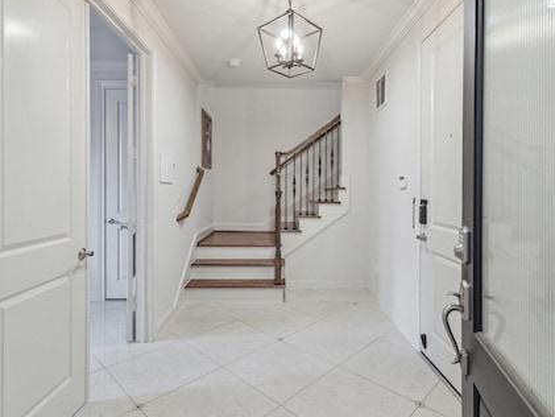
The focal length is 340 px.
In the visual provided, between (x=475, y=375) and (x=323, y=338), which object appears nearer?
(x=475, y=375)

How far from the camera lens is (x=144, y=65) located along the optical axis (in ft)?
8.20

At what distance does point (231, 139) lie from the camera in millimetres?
4744

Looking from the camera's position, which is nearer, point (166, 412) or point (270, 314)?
point (166, 412)

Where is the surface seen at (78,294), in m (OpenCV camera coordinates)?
(-1.06, 0.46, 1.85)

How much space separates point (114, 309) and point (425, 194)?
3.09 metres

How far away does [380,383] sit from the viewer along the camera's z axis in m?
2.11

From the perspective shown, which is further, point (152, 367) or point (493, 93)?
point (152, 367)

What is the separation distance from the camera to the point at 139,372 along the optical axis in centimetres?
227

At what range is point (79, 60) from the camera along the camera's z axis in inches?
69.7

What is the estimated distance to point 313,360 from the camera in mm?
2385

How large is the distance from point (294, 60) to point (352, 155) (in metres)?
2.02

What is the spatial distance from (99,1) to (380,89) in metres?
2.58

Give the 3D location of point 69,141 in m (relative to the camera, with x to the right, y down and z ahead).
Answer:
(-1.05, -0.34, 1.71)

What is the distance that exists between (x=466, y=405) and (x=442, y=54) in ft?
6.69

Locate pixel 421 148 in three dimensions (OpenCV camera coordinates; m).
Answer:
(1.07, -0.45, 2.44)

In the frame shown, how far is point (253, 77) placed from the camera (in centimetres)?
415

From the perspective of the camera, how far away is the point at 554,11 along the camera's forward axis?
514 millimetres

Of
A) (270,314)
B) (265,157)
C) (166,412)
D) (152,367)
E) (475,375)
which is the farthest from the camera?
(265,157)

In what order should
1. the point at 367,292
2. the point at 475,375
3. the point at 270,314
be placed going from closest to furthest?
1. the point at 475,375
2. the point at 270,314
3. the point at 367,292

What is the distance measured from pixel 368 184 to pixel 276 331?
2.02 m

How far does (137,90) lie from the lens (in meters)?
2.54

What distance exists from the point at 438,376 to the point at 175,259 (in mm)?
2332
